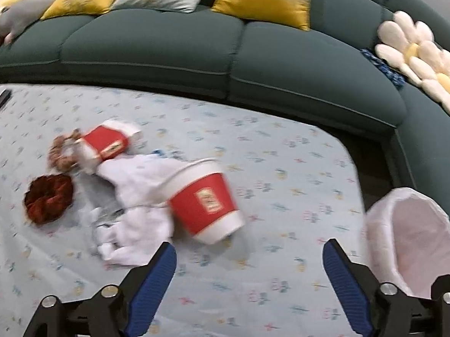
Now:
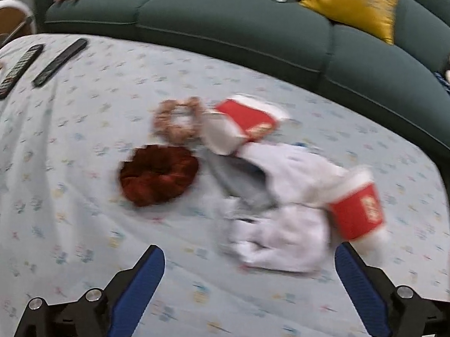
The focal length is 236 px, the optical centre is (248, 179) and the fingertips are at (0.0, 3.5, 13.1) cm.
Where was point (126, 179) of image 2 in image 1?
[28, 206]
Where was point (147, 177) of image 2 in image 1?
[39, 202]
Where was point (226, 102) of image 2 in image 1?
[96, 128]
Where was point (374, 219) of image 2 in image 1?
[215, 210]
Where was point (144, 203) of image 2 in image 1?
[39, 221]
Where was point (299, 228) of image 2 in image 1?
[141, 227]
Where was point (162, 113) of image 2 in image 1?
[53, 148]
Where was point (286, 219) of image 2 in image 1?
[129, 220]
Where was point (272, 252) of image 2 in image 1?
[124, 250]
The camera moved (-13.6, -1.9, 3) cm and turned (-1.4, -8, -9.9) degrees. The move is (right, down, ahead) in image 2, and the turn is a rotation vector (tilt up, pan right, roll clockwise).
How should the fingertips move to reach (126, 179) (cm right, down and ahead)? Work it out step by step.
Match in image 1: (28, 206)
Lens distortion: too large to triangulate
Depth by eye ≈ 21.2 cm
Right of the camera ≈ -12.1 cm
Down from the camera ≈ 0.0 cm
Offset = (right, down, depth) − fingertips = (-12.1, 0.0, 21.2) − (0.0, 3.5, 13.1) = (-12.1, -3.5, 8.1) cm
Between the fingers? no
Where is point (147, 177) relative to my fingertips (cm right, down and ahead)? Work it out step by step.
Match in image 1: (39, 202)
Lens distortion: too large to triangulate
Depth by eye ≈ 21.2 cm
Right of the camera ≈ -9.6 cm
Down from the camera ≈ -0.1 cm
Offset = (right, down, depth) − fingertips = (-9.6, -0.1, 21.2) − (0.0, 3.5, 13.1) = (-9.6, -3.6, 8.1) cm
Between the fingers? no
